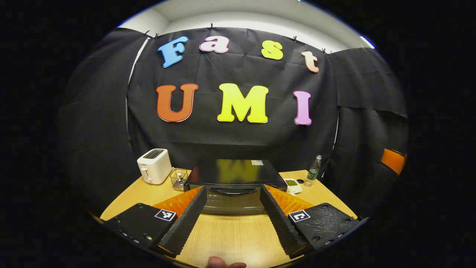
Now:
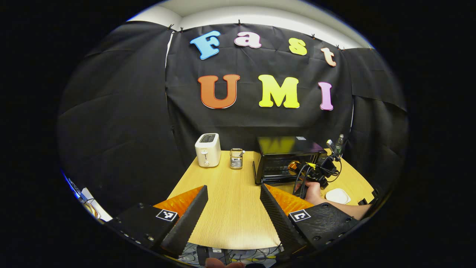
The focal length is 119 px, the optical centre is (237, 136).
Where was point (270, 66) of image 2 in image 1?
[235, 73]
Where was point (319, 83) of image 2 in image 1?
[295, 92]
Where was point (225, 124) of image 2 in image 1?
[179, 140]
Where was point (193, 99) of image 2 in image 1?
[150, 110]
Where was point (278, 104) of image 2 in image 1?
[240, 118]
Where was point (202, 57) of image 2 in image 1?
[165, 65]
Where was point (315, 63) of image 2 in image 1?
[293, 69]
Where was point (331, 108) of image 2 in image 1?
[308, 122]
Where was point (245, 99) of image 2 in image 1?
[203, 112]
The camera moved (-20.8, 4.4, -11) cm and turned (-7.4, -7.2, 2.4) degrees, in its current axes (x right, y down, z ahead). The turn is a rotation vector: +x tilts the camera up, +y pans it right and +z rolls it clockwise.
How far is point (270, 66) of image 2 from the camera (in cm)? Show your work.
In image 1: (235, 73)
Lens distortion: too large to triangulate
Estimated depth ~ 73.8 cm
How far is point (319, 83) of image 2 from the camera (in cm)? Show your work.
In image 1: (295, 92)
Lens distortion: too large to triangulate
Estimated depth ~ 72.4 cm
